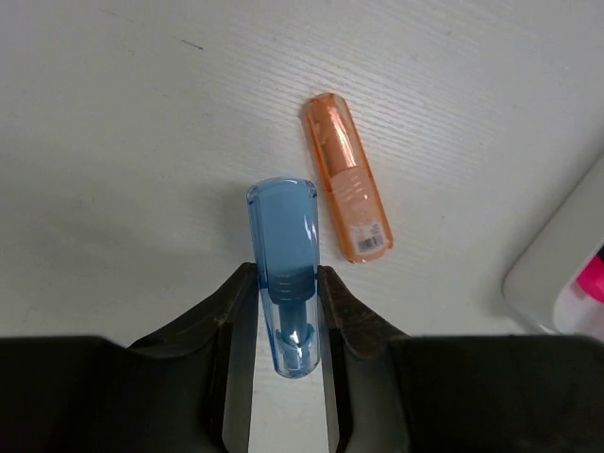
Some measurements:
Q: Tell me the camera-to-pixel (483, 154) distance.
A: 20.5 cm
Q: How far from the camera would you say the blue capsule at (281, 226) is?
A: 13.6 cm
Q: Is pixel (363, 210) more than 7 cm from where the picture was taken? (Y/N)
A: Y
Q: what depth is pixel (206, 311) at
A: 9.5 cm
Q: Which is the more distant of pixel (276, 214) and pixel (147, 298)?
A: pixel (147, 298)
